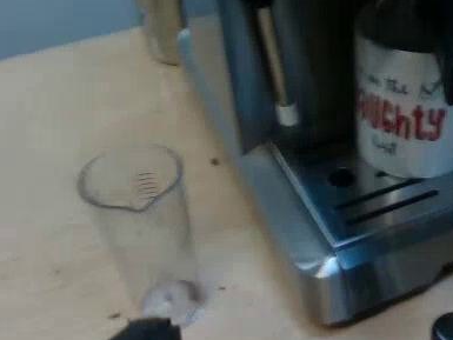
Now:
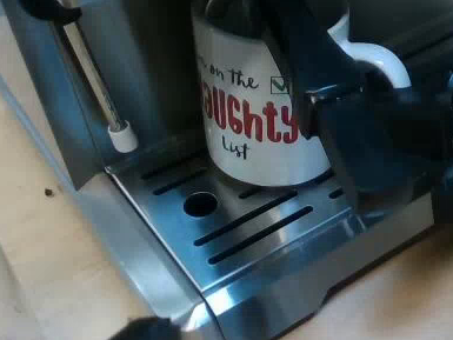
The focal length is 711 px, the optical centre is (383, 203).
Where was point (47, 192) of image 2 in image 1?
[214, 161]
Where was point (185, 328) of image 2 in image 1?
[316, 276]
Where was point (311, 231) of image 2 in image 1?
[436, 210]
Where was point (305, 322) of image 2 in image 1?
[417, 295]
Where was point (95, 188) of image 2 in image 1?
[258, 155]
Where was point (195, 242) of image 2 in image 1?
[335, 207]
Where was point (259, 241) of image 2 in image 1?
[390, 212]
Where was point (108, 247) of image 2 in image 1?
[262, 203]
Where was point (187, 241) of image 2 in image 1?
[328, 205]
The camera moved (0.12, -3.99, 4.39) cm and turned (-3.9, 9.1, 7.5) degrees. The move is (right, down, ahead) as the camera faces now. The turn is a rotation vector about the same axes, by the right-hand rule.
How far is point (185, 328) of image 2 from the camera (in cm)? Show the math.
In image 1: (316, 276)
Lens distortion: small
Without the rotation = (316, 276) rotated by (3.9, -9.1, -7.5) degrees = (208, 244)
Parallax in y = 244 - 328 = -84 px
Pixels from centre = 244 - 203 = 41 px
Depth = (focal length * move down - pixels from centre * move ahead) / parallax = (711 * (-3.99) - 41 * 4.39) / (-84) = (-2836.89 - 179.99) / (-84) = -3016.88 / (-84) = 35.9 cm
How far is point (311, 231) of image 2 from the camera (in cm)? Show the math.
In image 1: (436, 210)
Lens distortion: small
Without the rotation = (436, 210) rotated by (3.9, -9.1, -7.5) degrees = (320, 162)
Parallax in y = 162 - 231 = -69 px
Pixels from centre = 162 - 203 = -41 px
Depth = (focal length * move down - pixels from centre * move ahead) / parallax = (711 * (-3.99) - (-41) * 4.39) / (-69) = (-2836.89 - (-179.99)) / (-69) = -2656.9 / (-69) = 38.5 cm
